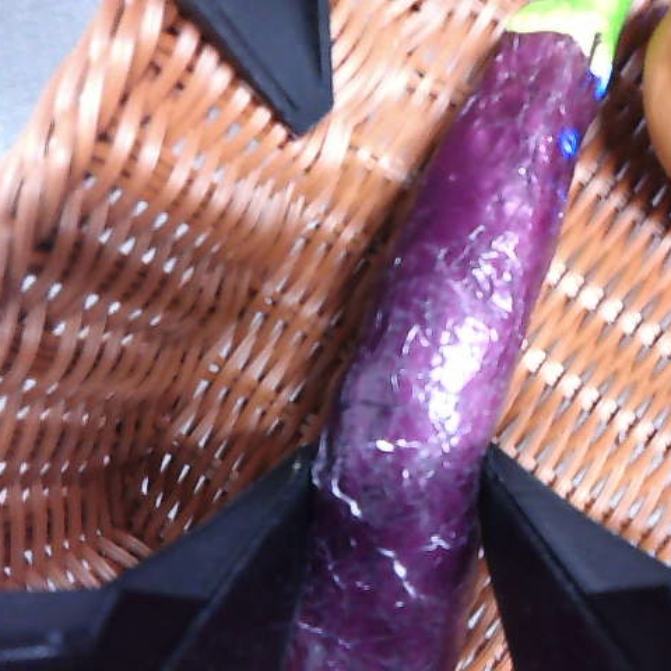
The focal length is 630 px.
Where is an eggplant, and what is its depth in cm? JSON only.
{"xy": [404, 441], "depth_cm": 10.5}
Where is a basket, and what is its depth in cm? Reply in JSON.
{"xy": [158, 271], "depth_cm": 14.4}
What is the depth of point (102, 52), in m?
0.112
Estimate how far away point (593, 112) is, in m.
0.124
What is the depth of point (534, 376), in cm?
16.2
